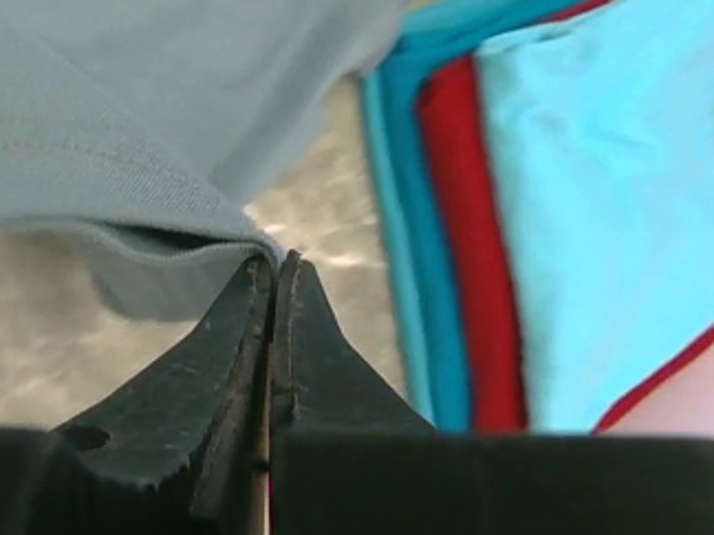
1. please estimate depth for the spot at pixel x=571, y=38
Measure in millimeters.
Approx. 379 mm.
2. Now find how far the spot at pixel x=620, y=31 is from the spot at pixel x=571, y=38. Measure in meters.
Approx. 0.038 m.
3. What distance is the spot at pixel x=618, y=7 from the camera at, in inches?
Approx. 15.8 in.
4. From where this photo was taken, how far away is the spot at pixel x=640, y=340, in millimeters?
Approx. 468 mm.
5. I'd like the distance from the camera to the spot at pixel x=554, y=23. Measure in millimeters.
Approx. 400 mm.
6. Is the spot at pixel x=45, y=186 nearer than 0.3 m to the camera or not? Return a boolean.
True
